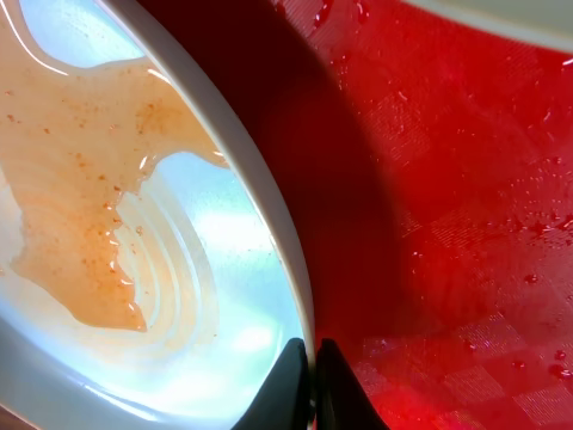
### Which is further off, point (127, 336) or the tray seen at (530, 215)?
Point (127, 336)

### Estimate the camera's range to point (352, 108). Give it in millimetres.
About 74 mm

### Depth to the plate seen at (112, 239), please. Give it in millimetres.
About 111 mm

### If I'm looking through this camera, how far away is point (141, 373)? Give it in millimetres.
About 139 mm

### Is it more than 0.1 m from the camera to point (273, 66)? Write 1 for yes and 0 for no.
0

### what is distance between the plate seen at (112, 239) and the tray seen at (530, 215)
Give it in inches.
About 4.0 in

